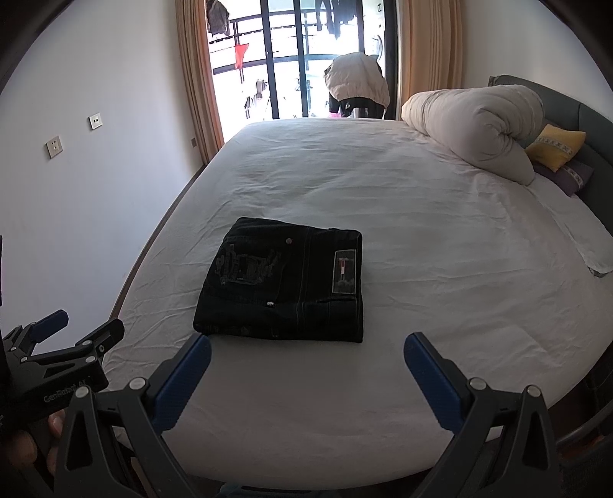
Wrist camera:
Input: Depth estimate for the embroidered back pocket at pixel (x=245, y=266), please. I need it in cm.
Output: 38.9 cm
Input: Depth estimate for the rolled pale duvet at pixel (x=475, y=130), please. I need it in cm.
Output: 64.1 cm
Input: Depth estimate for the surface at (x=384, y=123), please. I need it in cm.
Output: 120.1 cm
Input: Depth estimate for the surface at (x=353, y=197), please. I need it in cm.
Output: 57.9 cm
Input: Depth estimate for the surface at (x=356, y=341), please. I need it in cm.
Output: 31.0 cm
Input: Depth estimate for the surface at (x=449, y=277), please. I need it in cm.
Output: 37.7 cm
